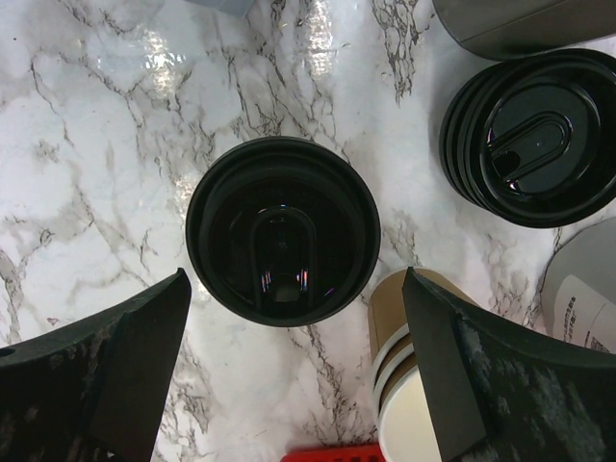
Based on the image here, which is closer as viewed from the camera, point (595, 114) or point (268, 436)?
point (595, 114)

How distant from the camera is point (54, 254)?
273 mm

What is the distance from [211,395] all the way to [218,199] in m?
0.221

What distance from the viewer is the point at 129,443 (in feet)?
0.329

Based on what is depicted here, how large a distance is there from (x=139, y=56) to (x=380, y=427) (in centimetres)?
25.1

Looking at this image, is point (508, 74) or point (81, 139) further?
point (81, 139)

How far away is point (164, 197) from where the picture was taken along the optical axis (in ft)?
0.855

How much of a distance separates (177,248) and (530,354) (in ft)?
0.804

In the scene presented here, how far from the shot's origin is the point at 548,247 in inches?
10.81

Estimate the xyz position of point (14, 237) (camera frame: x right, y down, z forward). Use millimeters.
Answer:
(-212, 3, 268)

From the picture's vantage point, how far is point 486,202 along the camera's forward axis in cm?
21.0

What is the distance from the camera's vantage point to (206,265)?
16.3 centimetres

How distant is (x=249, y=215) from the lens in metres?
0.158

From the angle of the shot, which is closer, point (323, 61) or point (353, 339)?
point (323, 61)

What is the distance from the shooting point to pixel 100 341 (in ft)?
0.287

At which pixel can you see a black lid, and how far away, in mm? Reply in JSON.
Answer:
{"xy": [282, 231], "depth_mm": 161}

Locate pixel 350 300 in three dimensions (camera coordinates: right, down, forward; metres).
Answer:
(0.019, 0.032, 0.176)

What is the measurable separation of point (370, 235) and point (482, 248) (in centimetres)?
14.6
